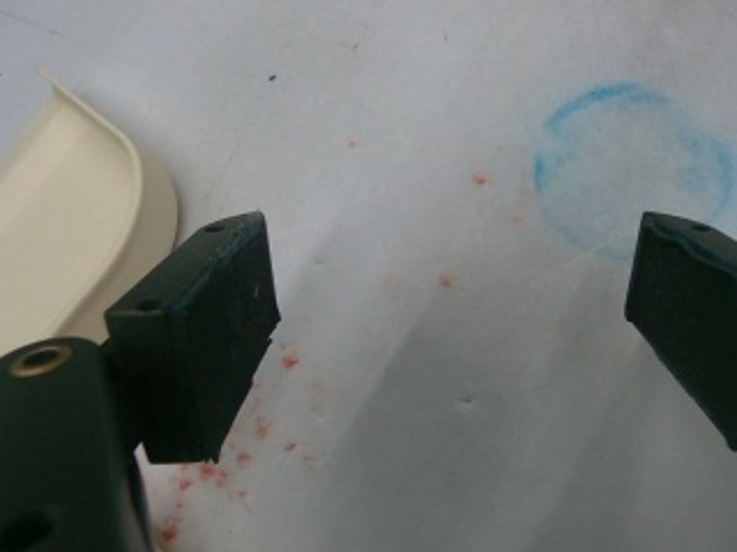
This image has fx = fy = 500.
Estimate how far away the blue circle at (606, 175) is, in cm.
12.0
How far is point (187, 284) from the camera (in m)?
0.07
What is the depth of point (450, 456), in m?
0.11
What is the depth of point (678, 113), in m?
0.12
